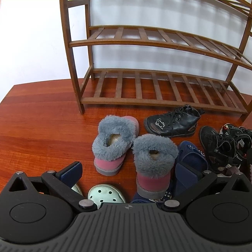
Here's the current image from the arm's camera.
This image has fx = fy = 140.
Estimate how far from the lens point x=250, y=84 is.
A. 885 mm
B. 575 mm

B

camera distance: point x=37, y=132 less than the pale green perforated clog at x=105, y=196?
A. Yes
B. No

B

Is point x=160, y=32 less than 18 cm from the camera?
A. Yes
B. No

B

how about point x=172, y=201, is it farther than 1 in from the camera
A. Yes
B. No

A

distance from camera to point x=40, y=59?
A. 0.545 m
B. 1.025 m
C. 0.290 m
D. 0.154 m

A

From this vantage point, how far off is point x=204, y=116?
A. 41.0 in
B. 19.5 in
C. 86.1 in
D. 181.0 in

B

